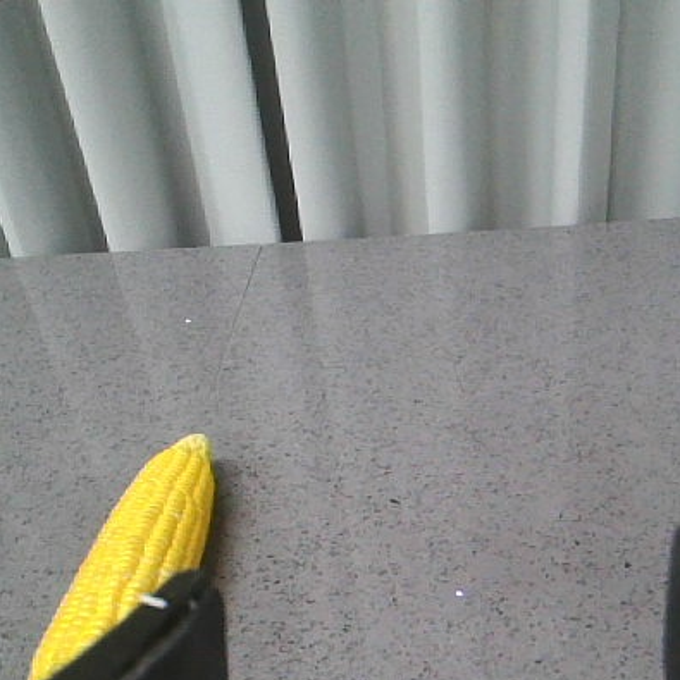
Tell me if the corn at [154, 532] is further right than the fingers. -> Nope
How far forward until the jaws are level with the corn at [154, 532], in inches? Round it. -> 9
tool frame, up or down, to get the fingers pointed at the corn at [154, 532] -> down
